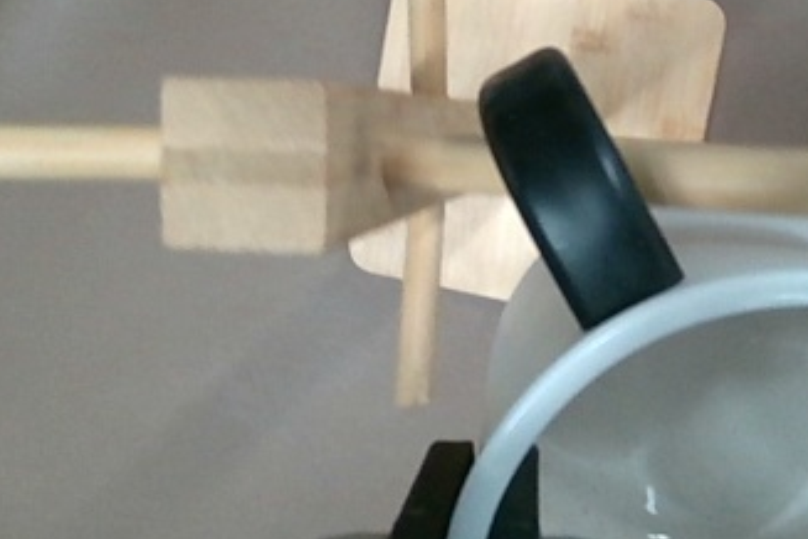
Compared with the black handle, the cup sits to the right in the photo.
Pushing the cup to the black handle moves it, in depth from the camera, closer
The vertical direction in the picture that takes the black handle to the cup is down.
